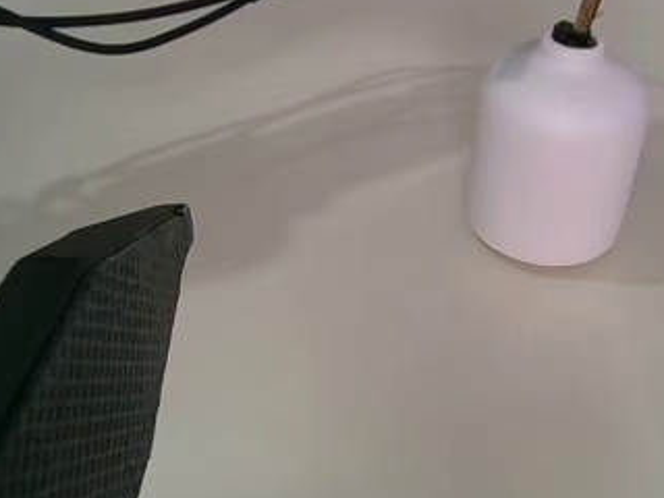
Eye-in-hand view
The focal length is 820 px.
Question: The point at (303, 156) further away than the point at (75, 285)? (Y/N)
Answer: Y

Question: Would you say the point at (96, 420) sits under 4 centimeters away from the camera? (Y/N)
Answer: N

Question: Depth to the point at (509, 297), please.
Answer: Its depth is about 35.8 centimeters.

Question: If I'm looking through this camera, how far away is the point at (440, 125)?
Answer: Close to 45.3 centimeters.

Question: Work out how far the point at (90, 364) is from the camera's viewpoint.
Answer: I'd say 7.4 centimeters.

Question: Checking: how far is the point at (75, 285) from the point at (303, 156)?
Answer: I get 35.7 centimeters.

